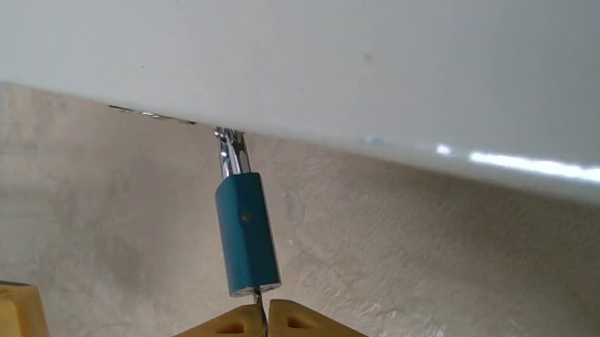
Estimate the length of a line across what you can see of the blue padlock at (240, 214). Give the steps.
Actual size ≈ 1.1 cm
Opposite edges: (217, 218), (266, 211)
Apparent size = √((266 − 217)² + (218 − 211)²) = 49 px
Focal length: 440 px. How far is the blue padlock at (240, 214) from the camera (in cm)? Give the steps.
Distance from the camera = focal length × actual size ÷ apparent size = 440 × 1.1 ÷ 49 = 9.9 cm
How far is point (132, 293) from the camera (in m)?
0.252
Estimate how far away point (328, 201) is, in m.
0.147
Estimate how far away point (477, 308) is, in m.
0.109
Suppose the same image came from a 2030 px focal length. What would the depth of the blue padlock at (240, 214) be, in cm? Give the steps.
Distance from the camera = focal length × actual size ÷ apparent size = 2030 × 1.1 ÷ 49 = 45.6 cm
